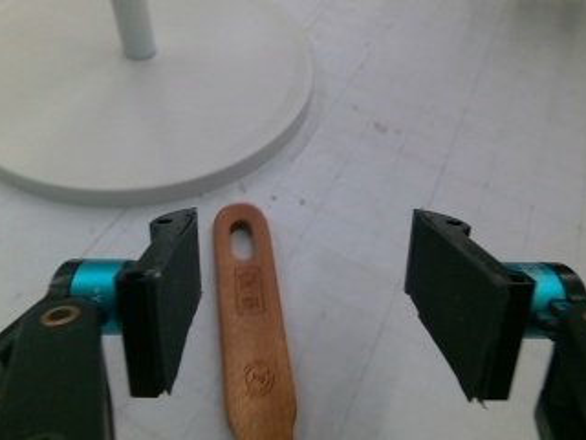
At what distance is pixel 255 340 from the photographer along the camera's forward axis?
150 millimetres

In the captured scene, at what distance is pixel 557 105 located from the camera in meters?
0.27

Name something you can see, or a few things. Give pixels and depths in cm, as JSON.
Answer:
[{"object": "handle", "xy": [251, 312], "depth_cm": 15.6}]

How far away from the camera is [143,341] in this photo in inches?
2.89

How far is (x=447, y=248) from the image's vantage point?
9.1 centimetres

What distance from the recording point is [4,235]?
16.6 cm

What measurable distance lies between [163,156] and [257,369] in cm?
10.7

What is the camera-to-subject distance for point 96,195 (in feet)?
0.57

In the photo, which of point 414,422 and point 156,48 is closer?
point 414,422

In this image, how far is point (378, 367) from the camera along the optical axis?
0.514 feet

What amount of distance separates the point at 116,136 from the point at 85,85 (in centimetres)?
4.6

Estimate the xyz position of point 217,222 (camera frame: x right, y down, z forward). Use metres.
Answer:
(-0.035, 0.001, 0.179)

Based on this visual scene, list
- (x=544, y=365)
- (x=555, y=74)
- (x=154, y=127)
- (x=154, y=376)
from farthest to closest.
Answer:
(x=555, y=74) > (x=154, y=127) > (x=544, y=365) > (x=154, y=376)

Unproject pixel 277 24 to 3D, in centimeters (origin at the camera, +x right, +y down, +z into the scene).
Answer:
(-1.1, -13.0, 26.3)

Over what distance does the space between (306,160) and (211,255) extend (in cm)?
7.5

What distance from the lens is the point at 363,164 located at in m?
0.22

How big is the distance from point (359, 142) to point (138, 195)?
0.12 meters

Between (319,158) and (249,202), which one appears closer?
(249,202)
